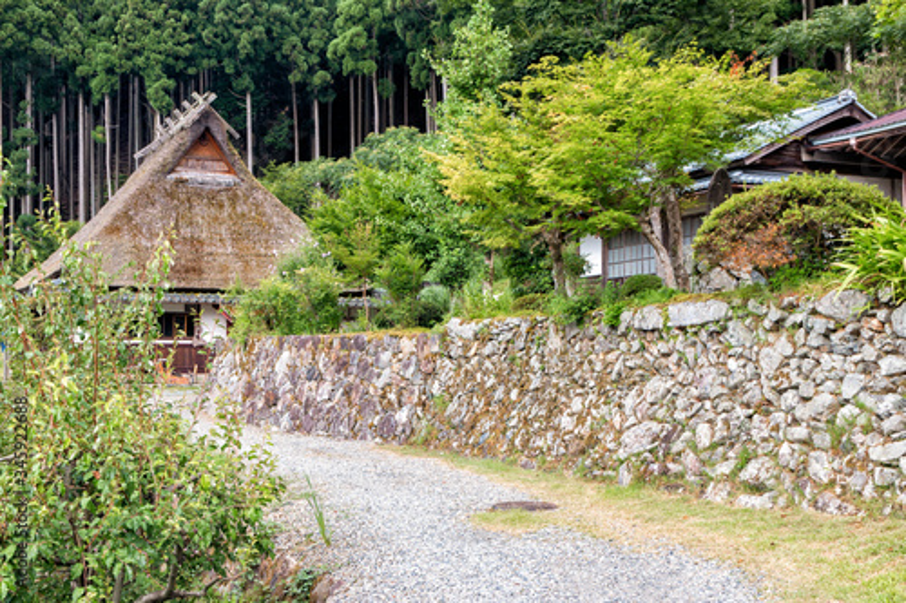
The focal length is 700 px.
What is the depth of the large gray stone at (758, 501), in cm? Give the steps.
Opposite edges: (735, 503), (775, 499)
Real span ≈ 38.3 cm
Span in the image = √((775 − 735)² + (503 − 499)²) = 40 px
Depth = focal length × real span ÷ span in the image = 700 × 38.3 ÷ 40 = 670.2 cm
